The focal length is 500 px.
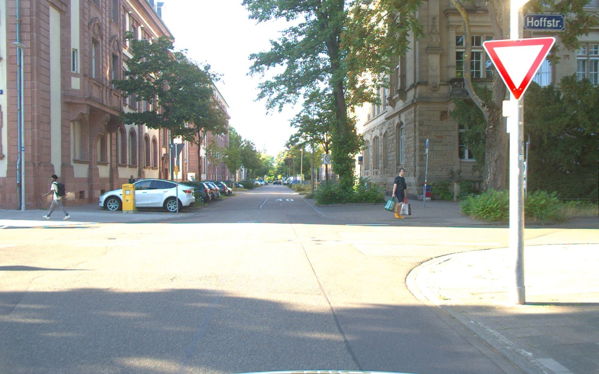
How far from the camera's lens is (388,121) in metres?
39.5

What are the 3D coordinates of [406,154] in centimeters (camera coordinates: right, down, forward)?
(692, -189, 3404)

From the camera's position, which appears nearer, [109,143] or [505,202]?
[505,202]

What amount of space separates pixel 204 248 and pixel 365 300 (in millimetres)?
5753

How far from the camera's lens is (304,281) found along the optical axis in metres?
7.64

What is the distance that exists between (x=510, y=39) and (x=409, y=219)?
1383 centimetres

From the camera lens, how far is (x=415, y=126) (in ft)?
105

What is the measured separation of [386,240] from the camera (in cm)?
1292

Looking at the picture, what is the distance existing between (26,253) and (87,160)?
1993 cm

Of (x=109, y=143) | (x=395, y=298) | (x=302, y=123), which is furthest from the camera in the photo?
(x=302, y=123)

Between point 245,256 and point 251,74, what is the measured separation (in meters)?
23.3

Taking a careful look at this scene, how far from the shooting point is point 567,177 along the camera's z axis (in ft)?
78.6

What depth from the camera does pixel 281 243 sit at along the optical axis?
39.7 feet

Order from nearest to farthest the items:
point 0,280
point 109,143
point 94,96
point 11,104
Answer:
1. point 0,280
2. point 11,104
3. point 94,96
4. point 109,143

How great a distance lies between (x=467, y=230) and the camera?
49.7 feet

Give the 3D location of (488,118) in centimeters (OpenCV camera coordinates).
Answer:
(757, -257, 2075)

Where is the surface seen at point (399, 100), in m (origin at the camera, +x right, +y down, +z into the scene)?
(6.80, -5.68, 36.00)

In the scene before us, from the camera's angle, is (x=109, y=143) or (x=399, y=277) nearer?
(x=399, y=277)

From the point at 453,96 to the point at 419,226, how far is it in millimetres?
11427

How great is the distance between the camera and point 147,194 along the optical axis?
25172mm

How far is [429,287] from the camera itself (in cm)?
735

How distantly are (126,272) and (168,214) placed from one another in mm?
15113
